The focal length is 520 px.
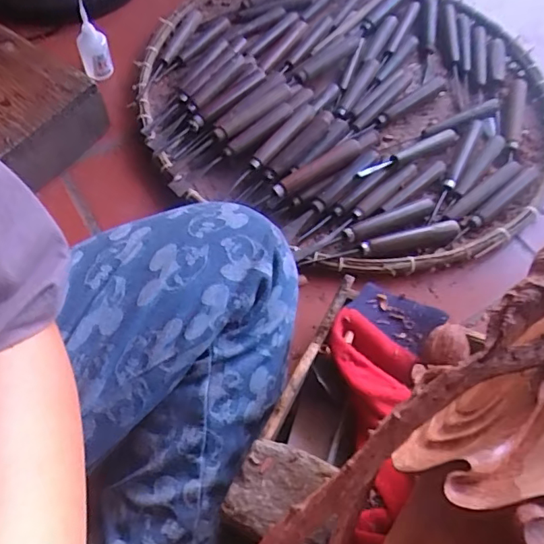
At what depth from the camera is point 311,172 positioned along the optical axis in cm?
58.3

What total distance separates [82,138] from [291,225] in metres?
0.270

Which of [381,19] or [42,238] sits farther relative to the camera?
[381,19]

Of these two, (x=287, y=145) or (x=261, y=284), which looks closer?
(x=261, y=284)

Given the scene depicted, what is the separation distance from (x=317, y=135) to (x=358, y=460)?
1.560ft

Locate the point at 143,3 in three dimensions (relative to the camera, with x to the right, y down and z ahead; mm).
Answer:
(-192, -401, 773)

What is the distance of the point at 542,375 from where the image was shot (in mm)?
210

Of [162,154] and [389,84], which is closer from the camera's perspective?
[162,154]

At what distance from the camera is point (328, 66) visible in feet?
2.302

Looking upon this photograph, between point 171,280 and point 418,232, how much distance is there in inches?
11.67

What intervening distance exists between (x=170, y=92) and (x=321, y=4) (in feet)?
0.849

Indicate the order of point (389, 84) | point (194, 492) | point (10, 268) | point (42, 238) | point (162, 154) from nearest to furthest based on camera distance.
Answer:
1. point (10, 268)
2. point (42, 238)
3. point (194, 492)
4. point (162, 154)
5. point (389, 84)

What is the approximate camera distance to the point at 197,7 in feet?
2.283

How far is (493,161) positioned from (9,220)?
548mm

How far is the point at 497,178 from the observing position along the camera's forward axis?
596 millimetres

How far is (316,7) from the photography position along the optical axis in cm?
74.3

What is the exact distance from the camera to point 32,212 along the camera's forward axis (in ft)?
0.824

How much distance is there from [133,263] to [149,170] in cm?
24.2

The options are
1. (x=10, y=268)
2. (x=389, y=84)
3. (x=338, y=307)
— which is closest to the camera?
(x=10, y=268)

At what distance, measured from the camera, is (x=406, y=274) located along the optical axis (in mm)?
547

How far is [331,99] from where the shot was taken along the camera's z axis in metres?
0.657

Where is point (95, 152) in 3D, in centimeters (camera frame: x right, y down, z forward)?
(-22.0, -14.9, 64.4)

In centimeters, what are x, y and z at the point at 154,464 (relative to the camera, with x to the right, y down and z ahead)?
(-8.8, 14.3, 38.5)
